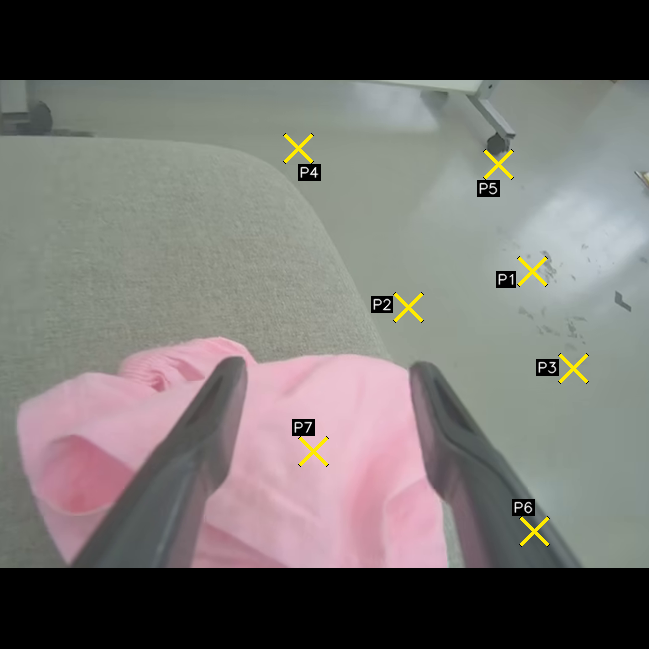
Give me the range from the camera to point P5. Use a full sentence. The distance between the lens and point P5 is 121.3 cm.
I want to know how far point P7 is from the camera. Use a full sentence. In this image, the depth of point P7 is roughly 15.9 cm.
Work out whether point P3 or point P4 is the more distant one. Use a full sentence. Depth comparison of point P3 and point P4: the farther is point P4.
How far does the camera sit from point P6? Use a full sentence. From the viewpoint of this photo, point P6 is 6.2 cm away.
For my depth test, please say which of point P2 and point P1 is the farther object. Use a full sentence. Of point P2 and point P1, the more remote from the camera is point P1.
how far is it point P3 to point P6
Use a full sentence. The distance separating point P3 and point P6 is roughly 94.2 cm.
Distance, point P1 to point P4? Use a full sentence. The Euclidean distance from point P1 to point P4 measures 62.9 cm.
